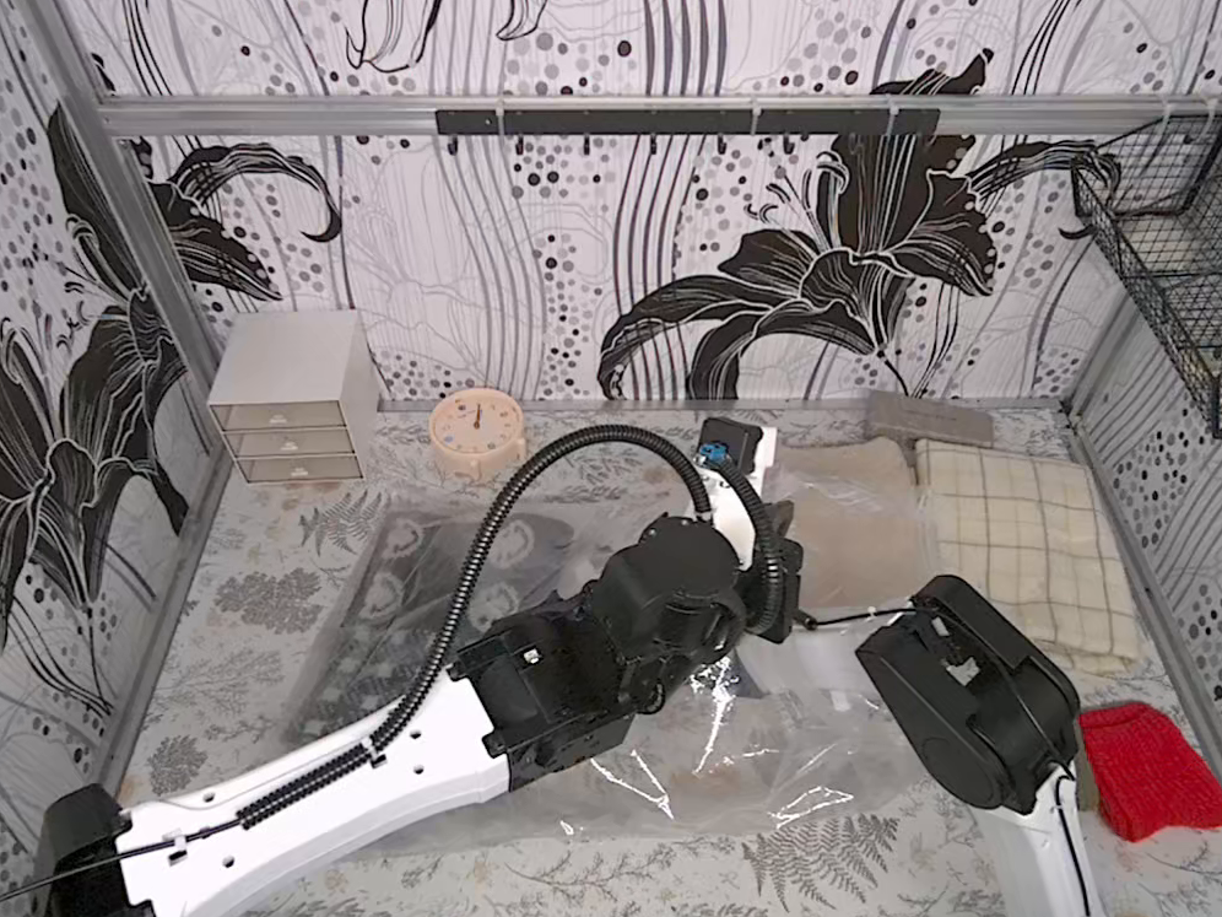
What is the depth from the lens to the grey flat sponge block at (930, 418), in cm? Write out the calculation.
Opposite edges: (865, 412), (994, 425)
True size ≈ 17.2 cm
Size in pixels = √((994 − 865)² + (425 − 412)²) = 130 px
Focal length ≈ 900 px
Depth = focal length × true size / size in pixels = 900 × 17.2 / 130 = 119.1 cm
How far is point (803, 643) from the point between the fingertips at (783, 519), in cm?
9.8
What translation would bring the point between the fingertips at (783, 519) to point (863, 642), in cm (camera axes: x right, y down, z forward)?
4.4, 8.1, -5.4
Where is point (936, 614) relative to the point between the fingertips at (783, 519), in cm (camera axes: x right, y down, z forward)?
9.8, 6.4, -4.2
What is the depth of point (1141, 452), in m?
1.147
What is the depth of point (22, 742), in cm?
85.1
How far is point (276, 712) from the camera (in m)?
0.953
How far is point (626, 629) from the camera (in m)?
0.468
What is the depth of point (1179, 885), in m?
0.831
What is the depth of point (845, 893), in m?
0.832
